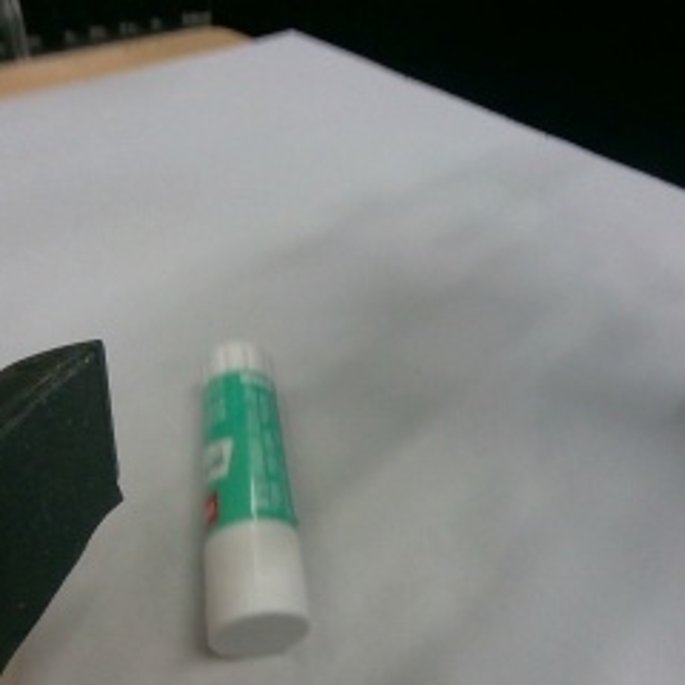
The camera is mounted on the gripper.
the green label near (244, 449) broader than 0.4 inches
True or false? true
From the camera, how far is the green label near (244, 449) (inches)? Approximately 7.1 inches.
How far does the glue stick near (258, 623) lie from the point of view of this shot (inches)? Its depth is about 5.9 inches.
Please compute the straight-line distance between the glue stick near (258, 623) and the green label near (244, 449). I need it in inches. Close to 1.9 inches.
